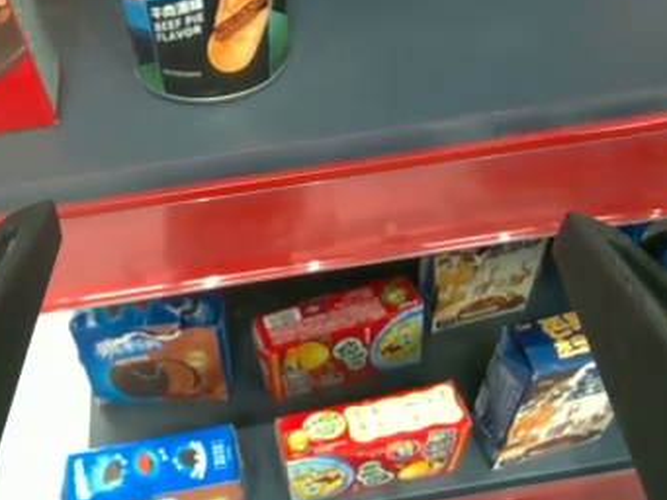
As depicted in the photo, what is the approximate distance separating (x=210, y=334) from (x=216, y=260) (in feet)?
1.09

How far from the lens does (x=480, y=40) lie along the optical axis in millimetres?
270

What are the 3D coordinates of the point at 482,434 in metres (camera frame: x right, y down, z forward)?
(0.128, 0.162, 0.571)

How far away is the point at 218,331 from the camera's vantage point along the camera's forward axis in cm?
54.6

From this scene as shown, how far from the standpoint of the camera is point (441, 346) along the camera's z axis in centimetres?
64.8

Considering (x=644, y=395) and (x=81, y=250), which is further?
(x=81, y=250)

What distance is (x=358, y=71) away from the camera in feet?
0.84

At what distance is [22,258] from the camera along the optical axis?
103mm

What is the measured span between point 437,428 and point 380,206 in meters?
0.32

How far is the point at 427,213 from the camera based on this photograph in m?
0.24

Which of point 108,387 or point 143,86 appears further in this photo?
point 108,387

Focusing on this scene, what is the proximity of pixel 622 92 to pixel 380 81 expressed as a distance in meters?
0.09

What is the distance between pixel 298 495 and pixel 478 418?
0.17 metres

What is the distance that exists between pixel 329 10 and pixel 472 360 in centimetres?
43.5

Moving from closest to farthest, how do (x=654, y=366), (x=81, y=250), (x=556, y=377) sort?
(x=654, y=366) < (x=81, y=250) < (x=556, y=377)

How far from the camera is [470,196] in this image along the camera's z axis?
0.24 meters

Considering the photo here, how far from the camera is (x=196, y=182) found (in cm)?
22.3

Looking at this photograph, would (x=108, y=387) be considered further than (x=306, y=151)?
Yes

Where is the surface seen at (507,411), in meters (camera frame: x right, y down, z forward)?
(0.133, 0.125, 0.510)

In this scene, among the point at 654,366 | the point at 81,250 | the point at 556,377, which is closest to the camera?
the point at 654,366

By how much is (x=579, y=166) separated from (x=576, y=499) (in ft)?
1.42

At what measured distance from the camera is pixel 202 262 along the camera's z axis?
0.23m

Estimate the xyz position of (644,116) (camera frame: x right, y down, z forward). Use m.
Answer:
(0.111, -0.048, 0.245)
